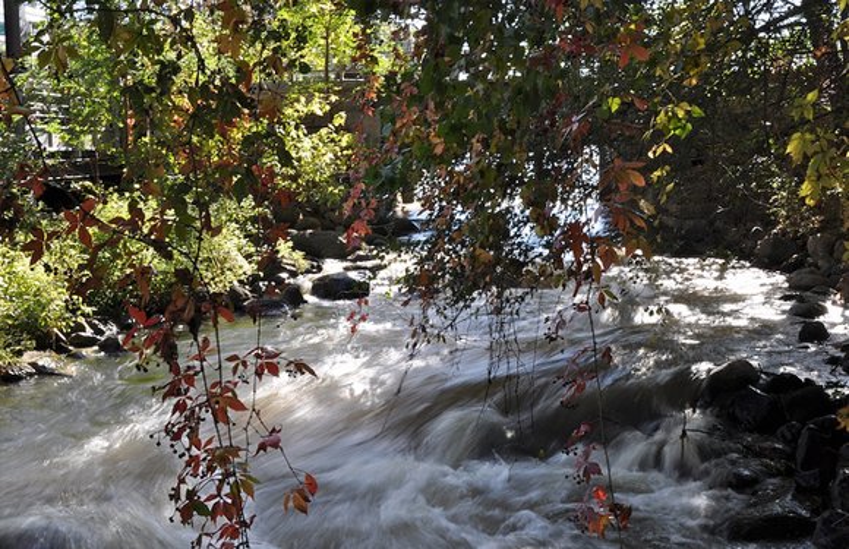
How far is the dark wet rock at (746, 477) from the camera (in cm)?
541.8
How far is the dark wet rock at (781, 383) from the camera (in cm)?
655.9
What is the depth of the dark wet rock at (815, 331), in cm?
834.4
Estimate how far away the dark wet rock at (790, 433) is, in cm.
588.7
